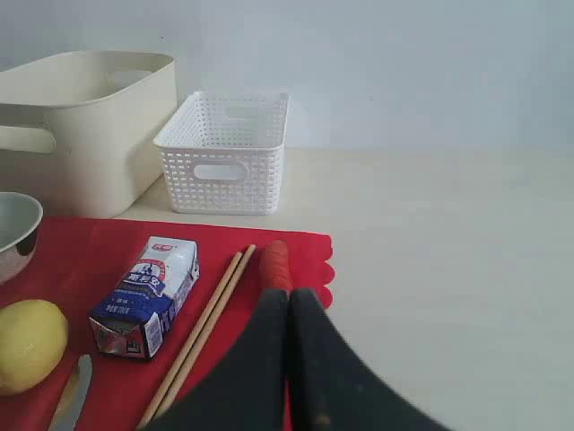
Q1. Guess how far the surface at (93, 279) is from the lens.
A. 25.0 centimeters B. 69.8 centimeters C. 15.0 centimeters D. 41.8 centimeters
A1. D.

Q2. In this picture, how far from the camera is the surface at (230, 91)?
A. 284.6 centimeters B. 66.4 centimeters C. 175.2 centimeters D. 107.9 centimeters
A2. B.

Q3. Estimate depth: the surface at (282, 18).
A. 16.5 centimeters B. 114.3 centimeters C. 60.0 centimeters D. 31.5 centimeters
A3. C.

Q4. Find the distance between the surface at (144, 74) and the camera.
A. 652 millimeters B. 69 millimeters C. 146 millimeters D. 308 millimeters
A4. A.

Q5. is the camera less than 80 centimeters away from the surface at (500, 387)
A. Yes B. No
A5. A.

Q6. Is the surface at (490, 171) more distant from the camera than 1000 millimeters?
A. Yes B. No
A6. B.

